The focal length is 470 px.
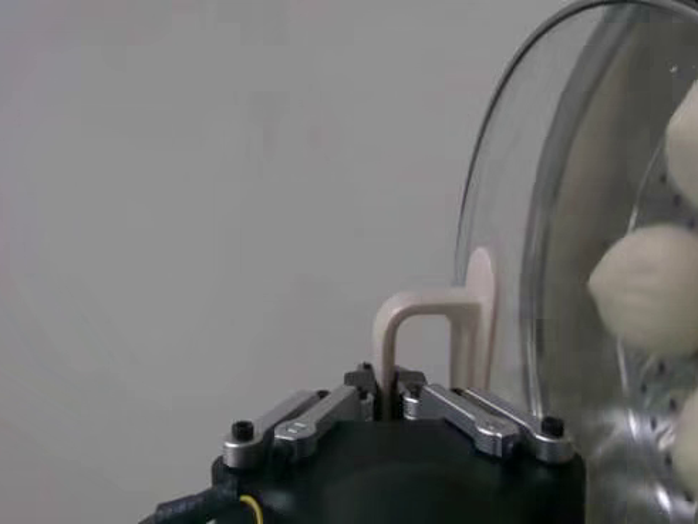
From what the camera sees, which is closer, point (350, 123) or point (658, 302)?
point (658, 302)

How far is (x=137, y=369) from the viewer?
0.537m

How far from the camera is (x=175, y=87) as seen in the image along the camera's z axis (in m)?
0.525

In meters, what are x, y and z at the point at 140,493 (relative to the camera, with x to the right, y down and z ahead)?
(-0.240, 0.266, 0.536)

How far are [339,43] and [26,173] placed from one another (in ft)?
1.258

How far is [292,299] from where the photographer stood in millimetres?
527

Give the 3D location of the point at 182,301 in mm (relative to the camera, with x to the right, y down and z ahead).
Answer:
(-188, 44, 533)

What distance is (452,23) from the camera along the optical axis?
51.2cm

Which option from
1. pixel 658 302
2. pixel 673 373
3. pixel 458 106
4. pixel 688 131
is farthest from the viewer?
pixel 458 106

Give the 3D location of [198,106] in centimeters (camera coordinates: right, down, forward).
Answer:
(-16.8, -17.3, 52.4)

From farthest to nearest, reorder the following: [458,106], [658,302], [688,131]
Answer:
[458,106], [658,302], [688,131]

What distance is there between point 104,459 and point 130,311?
17.4cm

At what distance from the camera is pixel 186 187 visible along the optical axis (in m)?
0.529

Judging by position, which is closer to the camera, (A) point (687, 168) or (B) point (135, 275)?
(A) point (687, 168)

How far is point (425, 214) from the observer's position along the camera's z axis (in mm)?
522

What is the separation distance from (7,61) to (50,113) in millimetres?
73

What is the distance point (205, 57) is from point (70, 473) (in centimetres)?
49.8

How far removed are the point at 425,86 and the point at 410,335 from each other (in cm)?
27.8

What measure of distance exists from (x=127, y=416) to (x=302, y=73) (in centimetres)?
43.7

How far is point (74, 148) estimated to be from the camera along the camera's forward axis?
0.532 m

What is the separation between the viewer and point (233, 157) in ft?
1.723

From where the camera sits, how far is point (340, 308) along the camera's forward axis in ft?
1.725

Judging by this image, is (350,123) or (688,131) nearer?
(688,131)
